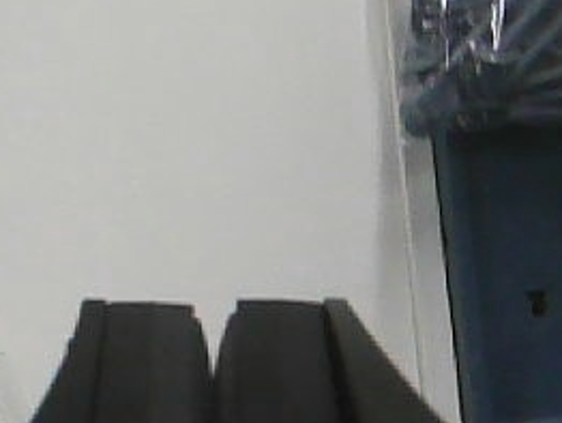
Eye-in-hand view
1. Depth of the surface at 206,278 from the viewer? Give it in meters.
0.825
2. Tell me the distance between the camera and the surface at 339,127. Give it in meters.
0.817
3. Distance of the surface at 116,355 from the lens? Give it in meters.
0.104
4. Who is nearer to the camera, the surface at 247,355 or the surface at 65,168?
surface at 247,355
